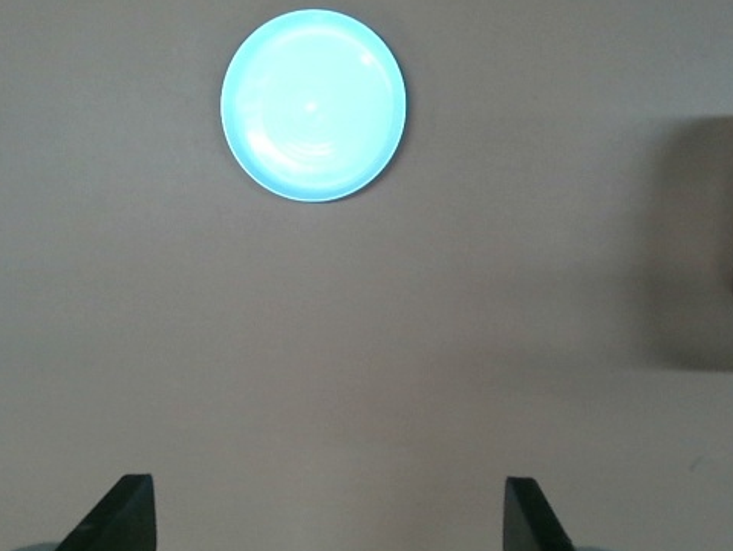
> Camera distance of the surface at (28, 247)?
approximately 25.4 in
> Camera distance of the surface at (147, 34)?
approximately 23.9 in
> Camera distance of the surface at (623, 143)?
approximately 23.2 in
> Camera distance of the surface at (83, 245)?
approximately 25.2 in
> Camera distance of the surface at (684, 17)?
approximately 22.5 in
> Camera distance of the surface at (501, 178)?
approximately 23.7 in
